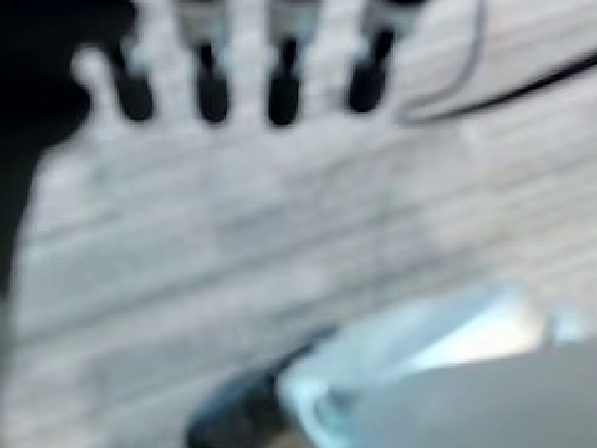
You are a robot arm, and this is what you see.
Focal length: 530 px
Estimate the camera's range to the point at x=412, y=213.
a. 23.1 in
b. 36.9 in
a.

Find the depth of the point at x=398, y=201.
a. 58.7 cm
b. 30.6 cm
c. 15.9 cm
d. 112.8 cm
a.

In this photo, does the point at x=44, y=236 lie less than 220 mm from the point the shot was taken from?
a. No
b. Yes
a.

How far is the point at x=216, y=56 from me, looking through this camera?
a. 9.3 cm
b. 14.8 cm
b.

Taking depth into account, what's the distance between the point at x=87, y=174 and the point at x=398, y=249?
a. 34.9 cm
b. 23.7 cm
a.

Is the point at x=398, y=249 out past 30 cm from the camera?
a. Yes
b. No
a.

